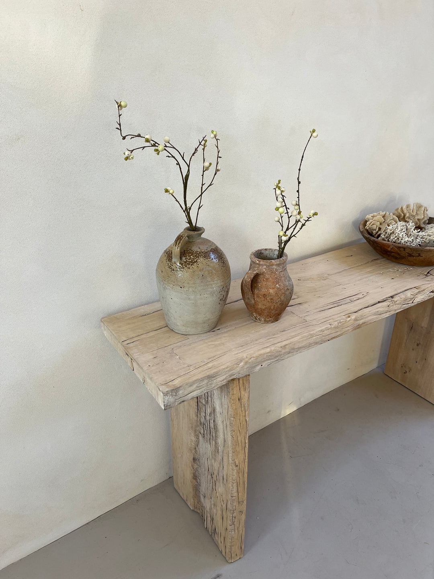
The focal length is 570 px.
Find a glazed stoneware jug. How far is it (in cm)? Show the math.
Location: (193, 282)
Endpoints: (191, 333), (194, 231)
Span in the image = √((194 − 191)² + (333 − 231)²) = 102 px
Real span ≈ 31.3 cm
Distance = focal length × real span ÷ span in the image = 570 × 31.3 ÷ 102 = 174.9 cm
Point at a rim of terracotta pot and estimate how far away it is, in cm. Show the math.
Location: (266, 259)
Endpoints: (250, 255), (287, 258)
Span in the image = √((287 − 250)² + (258 − 255)²) = 37 px
Real span ≈ 12.0 cm
Distance = focal length × real span ÷ span in the image = 570 × 12.0 ÷ 37 = 184.9 cm
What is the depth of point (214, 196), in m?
2.04
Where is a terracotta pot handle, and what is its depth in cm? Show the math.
Location: (248, 286)
Endpoints: (248, 302), (249, 269)
Span in the image = √((249 − 248)² + (302 − 269)²) = 33 px
Real span ≈ 11.0 cm
Distance = focal length × real span ÷ span in the image = 570 × 11.0 ÷ 33 = 190.0 cm
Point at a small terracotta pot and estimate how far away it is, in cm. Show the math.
Location: (267, 286)
Endpoints: (265, 323), (268, 249)
Span in the image = √((268 − 265)² + (323 − 249)²) = 74 px
Real span ≈ 24.0 cm
Distance = focal length × real span ÷ span in the image = 570 × 24.0 ÷ 74 = 184.9 cm
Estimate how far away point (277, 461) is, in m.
2.52
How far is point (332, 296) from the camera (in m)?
2.06
